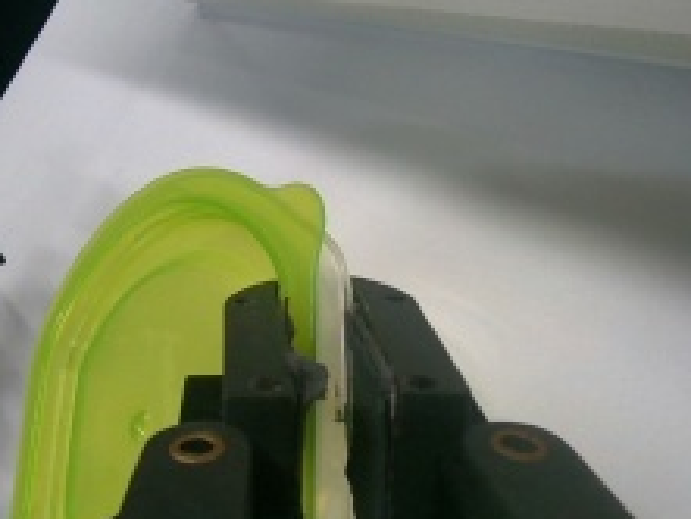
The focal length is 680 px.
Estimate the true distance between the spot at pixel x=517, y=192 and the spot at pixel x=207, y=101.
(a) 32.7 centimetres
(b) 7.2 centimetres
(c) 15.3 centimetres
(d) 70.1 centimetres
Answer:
c
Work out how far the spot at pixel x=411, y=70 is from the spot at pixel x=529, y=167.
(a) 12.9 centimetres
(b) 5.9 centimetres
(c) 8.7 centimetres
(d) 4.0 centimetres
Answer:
b
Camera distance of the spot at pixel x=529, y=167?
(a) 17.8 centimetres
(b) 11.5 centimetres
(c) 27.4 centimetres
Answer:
a
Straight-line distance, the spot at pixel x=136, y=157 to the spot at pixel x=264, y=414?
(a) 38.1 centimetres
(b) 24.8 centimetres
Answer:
b
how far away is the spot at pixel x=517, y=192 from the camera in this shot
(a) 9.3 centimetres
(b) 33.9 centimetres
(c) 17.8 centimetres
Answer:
c
